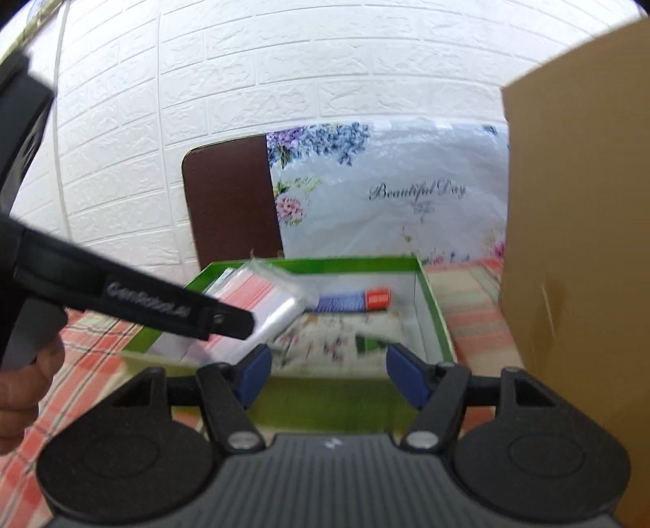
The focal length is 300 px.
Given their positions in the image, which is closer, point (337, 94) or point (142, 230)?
point (337, 94)

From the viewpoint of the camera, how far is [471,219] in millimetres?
489

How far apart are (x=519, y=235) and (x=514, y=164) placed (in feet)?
0.256

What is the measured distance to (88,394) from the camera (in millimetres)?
246

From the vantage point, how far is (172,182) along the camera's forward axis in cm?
48.6

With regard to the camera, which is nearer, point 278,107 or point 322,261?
point 322,261

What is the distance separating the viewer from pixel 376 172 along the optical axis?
0.462 meters

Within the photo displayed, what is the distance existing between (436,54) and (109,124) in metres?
0.644

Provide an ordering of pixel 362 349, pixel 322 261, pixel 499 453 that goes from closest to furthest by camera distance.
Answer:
1. pixel 499 453
2. pixel 362 349
3. pixel 322 261

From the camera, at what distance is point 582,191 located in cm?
13.9

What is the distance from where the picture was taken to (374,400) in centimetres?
19.0

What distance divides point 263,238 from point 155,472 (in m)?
0.486

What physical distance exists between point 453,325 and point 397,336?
109mm

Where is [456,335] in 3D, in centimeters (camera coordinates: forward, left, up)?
(31.4, -13.7, -6.0)

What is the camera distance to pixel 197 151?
0.457 m

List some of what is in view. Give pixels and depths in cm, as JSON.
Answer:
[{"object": "tall brown cardboard box", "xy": [581, 228], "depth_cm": 14.6}, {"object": "floral packet", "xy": [337, 329], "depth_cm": 25.2}, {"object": "green-rimmed open box", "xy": [437, 309], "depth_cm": 24.5}]

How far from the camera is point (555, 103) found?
14.7cm

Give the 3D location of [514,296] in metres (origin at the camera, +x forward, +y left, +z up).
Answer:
(0.291, -0.199, -0.016)
